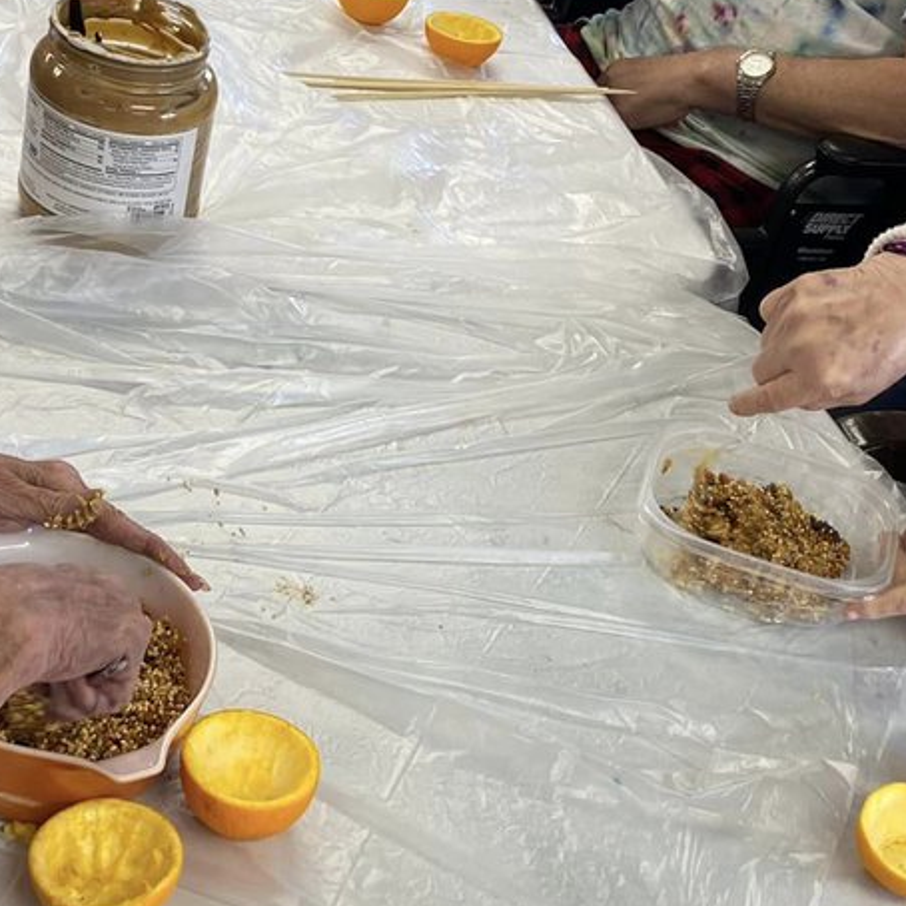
> depth from camera for the small bowl of birdseed at 30,719
(A) 94 cm
(B) 65 cm
(A) 94 cm
> Could you estimate how far the surface at 266,633 is from the camera?
(A) 215 cm
(B) 105 cm
(B) 105 cm
> What's nearer the camera in this picture, the surface at 294,296 or the surface at 338,693?
(A) the surface at 294,296
(B) the surface at 338,693
(B) the surface at 338,693
> Say the depth of the surface at 52,615.
(A) 91 cm
(B) 38 cm
(C) 59 cm
(A) 91 cm
